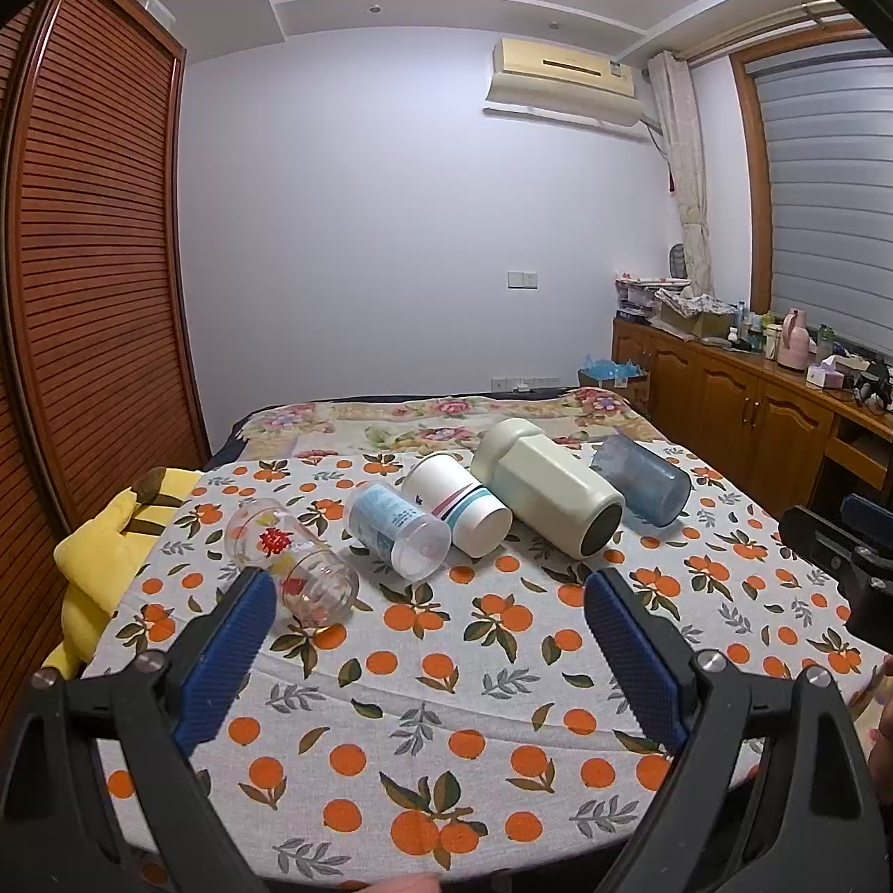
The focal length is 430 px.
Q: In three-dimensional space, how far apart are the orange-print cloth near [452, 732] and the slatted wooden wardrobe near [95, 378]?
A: 0.941 meters.
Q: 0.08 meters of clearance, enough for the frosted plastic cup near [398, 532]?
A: Yes.
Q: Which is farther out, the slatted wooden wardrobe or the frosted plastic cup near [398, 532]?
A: The slatted wooden wardrobe.
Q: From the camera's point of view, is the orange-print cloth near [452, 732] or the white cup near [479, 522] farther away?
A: The white cup.
